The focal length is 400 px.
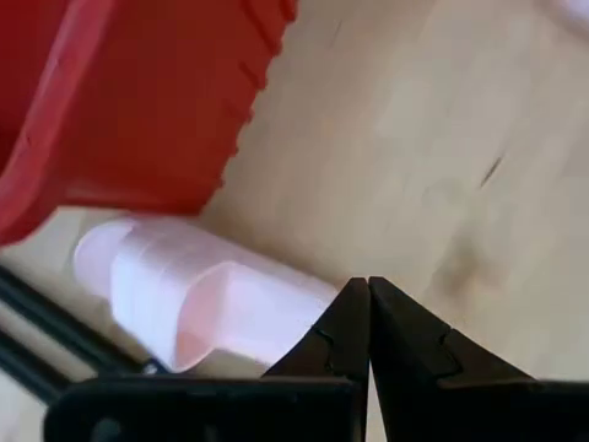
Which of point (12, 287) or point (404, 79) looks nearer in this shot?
point (404, 79)

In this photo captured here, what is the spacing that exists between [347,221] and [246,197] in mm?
93

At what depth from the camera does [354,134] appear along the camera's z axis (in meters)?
0.33

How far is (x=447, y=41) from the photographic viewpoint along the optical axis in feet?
1.02

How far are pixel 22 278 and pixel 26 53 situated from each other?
0.732ft

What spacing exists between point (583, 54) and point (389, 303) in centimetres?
31.2

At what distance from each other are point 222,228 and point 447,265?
192 mm

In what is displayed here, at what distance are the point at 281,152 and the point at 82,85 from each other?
7.69 inches

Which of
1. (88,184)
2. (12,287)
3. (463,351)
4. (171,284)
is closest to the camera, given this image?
(463,351)

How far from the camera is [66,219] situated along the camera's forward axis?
1.322ft

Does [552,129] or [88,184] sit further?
[552,129]

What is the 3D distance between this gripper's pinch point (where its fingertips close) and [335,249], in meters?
0.22

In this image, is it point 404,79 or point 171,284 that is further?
point 404,79

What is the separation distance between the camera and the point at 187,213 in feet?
1.13

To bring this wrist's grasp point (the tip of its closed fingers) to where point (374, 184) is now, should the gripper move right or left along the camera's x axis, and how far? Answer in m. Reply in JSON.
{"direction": "right", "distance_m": 0.049}

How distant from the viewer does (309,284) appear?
0.938 feet

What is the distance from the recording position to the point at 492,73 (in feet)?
0.98

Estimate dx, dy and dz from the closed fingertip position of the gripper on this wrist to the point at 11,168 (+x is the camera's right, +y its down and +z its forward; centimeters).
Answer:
(-13.0, -4.1, 5.6)

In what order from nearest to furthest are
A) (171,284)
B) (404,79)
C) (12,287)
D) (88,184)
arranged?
(88,184) < (171,284) < (404,79) < (12,287)

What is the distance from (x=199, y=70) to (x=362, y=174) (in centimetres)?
14.7

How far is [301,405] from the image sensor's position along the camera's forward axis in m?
0.04

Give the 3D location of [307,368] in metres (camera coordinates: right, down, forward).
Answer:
(0.002, 0.023, 0.060)

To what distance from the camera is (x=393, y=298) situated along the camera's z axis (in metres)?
0.09

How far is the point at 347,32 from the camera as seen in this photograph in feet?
1.10

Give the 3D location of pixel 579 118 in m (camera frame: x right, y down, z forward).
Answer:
(0.211, -0.076, 0.280)

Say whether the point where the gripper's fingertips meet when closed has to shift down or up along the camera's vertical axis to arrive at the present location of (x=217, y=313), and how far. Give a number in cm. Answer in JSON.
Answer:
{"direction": "down", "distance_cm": 4.9}

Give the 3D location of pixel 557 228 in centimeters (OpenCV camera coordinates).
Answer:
(19.4, 0.6, 28.0)
